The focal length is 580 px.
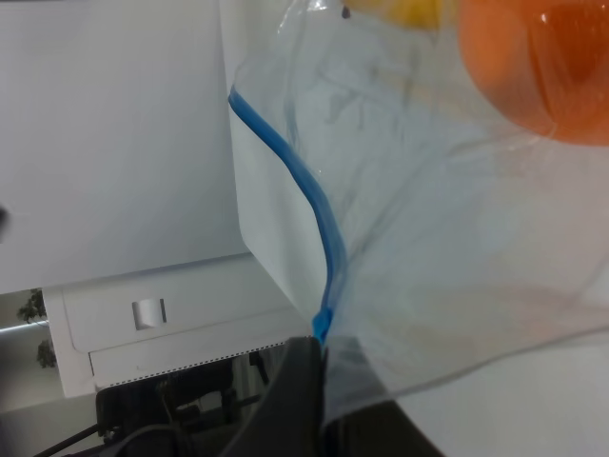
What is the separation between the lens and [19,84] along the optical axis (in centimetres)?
65.8

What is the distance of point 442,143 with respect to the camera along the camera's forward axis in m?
0.325

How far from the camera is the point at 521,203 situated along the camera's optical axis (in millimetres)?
273

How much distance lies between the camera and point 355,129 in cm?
41.2

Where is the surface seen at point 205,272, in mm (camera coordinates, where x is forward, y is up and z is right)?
(1082, -81, -190)

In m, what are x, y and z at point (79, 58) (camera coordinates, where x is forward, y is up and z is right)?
(0.670, 0.195, -0.260)

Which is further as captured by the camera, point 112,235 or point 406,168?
point 112,235

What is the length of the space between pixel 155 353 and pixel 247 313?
0.192m

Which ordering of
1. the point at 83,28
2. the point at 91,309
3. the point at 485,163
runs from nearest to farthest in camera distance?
the point at 485,163 < the point at 83,28 < the point at 91,309

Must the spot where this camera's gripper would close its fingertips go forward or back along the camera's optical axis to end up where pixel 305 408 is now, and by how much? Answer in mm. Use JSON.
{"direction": "back", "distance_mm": 32}

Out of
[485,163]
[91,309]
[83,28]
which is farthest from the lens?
[91,309]

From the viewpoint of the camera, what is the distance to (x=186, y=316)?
1.116 metres

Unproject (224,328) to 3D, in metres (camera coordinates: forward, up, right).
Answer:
(1.167, -0.200, -0.166)

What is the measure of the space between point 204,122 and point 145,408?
1.454m

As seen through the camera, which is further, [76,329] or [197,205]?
[76,329]

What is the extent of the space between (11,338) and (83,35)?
243.3cm

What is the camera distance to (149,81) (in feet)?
2.336

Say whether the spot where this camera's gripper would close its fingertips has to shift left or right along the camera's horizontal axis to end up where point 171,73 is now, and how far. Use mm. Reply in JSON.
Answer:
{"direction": "left", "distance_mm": 169}

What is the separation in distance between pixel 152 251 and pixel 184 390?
1.445 metres

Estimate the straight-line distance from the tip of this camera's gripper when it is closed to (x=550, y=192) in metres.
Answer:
0.179

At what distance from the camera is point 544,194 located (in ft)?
0.854

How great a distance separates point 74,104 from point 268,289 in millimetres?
576

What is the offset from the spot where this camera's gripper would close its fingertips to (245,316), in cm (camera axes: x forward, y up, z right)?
(105.1, -14.6, -12.7)

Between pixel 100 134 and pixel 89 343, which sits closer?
pixel 100 134

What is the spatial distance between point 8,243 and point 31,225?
3.7cm

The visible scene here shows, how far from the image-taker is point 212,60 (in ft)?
2.411

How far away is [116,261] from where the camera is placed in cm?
79.4
